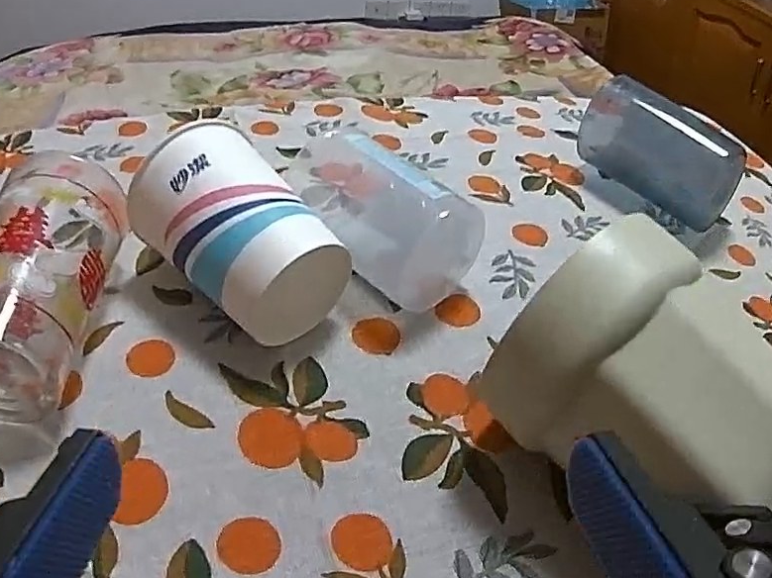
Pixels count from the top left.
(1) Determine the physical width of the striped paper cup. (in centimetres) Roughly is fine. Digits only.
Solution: 5
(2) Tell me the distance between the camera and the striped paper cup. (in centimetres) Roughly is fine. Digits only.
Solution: 24
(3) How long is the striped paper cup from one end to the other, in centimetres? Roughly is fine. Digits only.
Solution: 10
